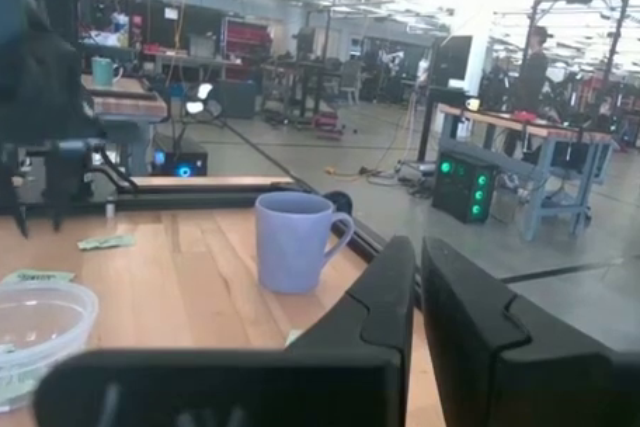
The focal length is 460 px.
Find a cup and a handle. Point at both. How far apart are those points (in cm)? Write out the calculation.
Cup: pixel (287, 254), depth ≈ 50.3 cm
Handle: pixel (340, 217), depth ≈ 55.1 cm
Gap in the image plane ≈ 6.8 cm
Depth gap = 55.1 - 50.3 = 4.8 cm
Distance = √(gap in the image plane² + depth gap²) = √(6.8² + 4.8²) = 8.3 cm
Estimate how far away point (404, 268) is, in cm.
8.8
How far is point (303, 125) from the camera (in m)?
5.513
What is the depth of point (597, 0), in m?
4.558
